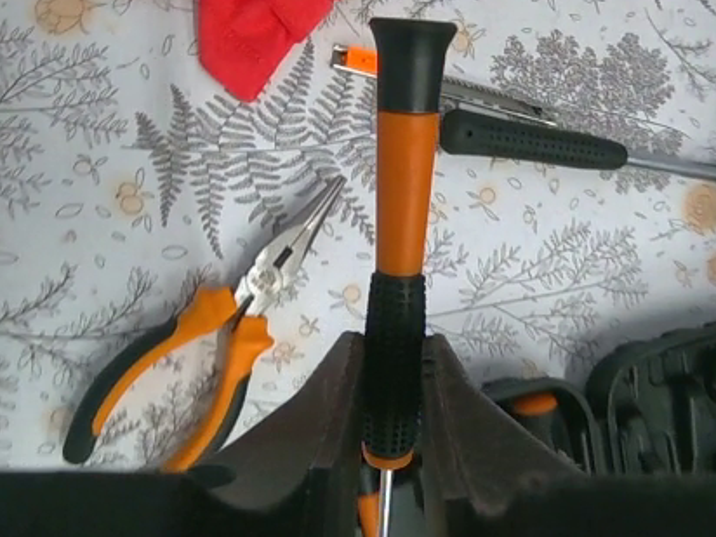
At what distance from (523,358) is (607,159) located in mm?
116

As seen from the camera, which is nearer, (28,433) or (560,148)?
(28,433)

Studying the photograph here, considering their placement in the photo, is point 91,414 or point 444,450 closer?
point 444,450

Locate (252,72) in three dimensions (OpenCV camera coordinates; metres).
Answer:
(-0.046, -0.087, 0.301)

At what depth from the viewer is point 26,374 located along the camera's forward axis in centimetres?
28.5

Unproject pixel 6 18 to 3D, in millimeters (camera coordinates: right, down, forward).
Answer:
(-141, -101, 279)

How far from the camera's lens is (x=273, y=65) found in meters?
0.305

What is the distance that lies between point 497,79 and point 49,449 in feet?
0.888

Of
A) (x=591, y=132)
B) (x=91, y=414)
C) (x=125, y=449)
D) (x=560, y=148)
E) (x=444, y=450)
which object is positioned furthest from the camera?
(x=591, y=132)

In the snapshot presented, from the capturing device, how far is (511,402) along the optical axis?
32.5 centimetres

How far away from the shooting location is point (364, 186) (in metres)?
0.326

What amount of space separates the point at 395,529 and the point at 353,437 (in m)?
0.223

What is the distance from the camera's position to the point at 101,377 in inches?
11.01

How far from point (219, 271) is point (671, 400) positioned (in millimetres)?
260

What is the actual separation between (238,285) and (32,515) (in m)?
0.262

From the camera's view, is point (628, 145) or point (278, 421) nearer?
point (278, 421)

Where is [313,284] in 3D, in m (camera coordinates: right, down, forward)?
(-0.020, 0.007, 0.320)

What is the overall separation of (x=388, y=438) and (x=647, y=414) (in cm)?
27.8

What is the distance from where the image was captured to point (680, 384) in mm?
372

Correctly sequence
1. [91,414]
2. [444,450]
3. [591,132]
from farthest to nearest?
[591,132]
[91,414]
[444,450]

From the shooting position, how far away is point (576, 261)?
0.363 m

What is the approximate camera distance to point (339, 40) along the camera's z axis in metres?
0.320

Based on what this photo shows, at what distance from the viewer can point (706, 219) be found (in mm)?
390
